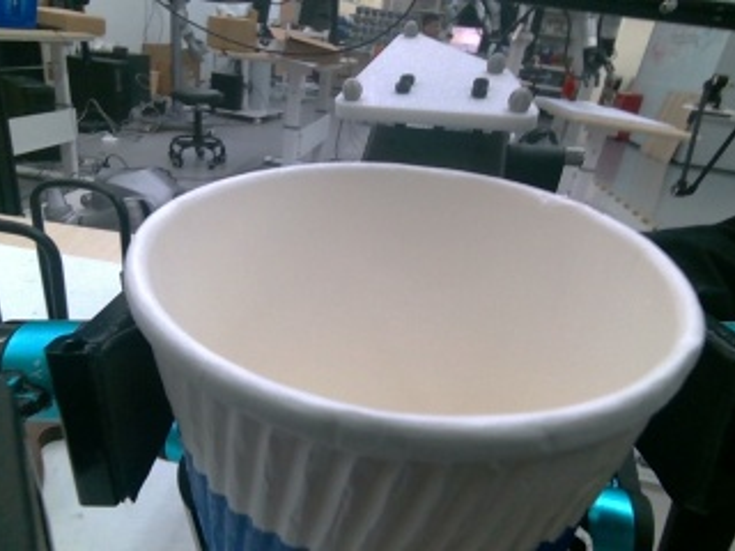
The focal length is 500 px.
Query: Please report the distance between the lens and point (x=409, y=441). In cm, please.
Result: 4.9 centimeters from the camera.
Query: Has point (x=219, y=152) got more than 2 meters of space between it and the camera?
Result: yes
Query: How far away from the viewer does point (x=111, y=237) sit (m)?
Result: I'd say 0.563 meters.
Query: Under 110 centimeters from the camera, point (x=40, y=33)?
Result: no
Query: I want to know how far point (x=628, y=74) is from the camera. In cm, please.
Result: It's 424.7 centimeters away.
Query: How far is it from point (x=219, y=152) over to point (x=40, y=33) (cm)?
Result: My estimate is 141.6 centimeters.
